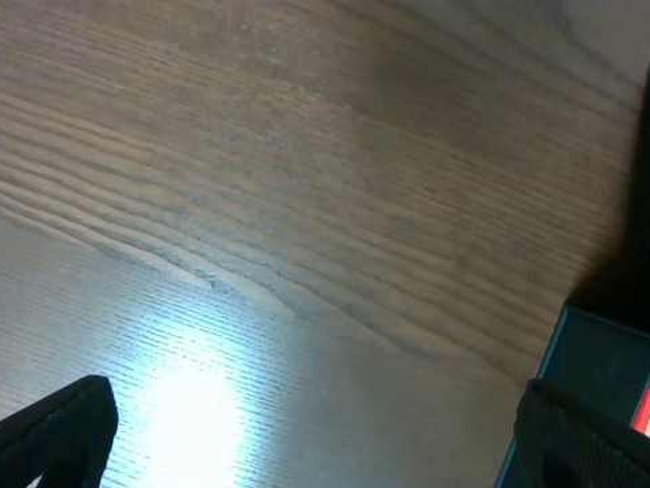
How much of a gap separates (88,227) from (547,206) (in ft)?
1.009

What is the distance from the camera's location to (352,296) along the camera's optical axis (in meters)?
0.298

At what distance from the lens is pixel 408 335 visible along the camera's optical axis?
0.302m

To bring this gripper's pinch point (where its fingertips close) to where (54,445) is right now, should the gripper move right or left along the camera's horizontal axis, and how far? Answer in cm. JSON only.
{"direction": "left", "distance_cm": 4.3}

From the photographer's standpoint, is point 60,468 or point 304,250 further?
point 304,250

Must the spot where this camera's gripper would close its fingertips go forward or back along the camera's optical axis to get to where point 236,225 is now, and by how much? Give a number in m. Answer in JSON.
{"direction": "forward", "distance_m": 0.196}

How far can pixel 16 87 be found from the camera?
27.8 centimetres

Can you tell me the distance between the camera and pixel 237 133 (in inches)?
11.28

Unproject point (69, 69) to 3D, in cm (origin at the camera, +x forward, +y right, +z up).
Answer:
(27.9, -16.6, 11.3)

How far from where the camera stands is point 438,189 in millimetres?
295

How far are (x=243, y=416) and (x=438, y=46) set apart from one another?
28.0 cm

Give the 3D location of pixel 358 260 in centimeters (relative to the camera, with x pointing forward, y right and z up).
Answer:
(29.7, 2.2, -1.1)

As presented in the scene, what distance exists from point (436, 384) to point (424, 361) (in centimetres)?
1.9

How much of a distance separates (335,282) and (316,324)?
1.24 inches

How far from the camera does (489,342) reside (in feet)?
1.000

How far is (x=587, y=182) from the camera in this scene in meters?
0.298

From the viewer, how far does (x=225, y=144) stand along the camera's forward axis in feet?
0.941

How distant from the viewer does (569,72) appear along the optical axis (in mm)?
292

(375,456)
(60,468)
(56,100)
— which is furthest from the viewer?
(375,456)

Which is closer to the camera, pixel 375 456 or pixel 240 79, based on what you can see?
pixel 240 79

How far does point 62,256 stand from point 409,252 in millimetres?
233

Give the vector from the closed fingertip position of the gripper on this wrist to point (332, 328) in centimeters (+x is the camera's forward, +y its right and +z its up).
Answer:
(20.4, 0.9, -2.4)

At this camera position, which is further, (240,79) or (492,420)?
(492,420)

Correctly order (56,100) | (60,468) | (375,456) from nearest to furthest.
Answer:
(60,468)
(56,100)
(375,456)

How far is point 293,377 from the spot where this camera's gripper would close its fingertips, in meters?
0.215

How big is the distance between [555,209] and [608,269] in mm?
56

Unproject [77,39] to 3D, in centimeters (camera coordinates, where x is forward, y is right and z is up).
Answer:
(27.7, -16.0, 13.2)
